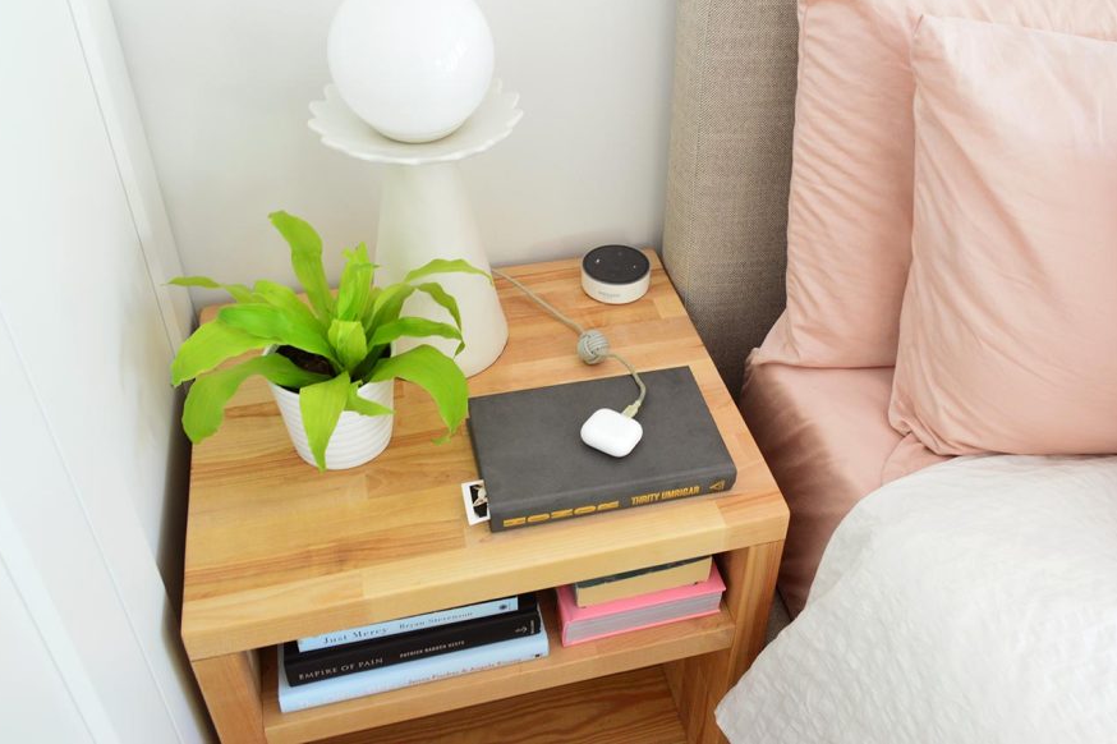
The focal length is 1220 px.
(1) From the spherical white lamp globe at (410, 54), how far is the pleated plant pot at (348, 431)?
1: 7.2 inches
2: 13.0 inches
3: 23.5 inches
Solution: 2
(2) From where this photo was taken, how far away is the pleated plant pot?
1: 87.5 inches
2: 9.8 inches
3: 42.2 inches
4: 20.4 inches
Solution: 3
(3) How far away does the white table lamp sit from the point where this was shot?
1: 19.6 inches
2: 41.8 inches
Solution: 2
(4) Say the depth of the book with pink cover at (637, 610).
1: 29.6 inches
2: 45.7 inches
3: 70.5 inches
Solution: 2
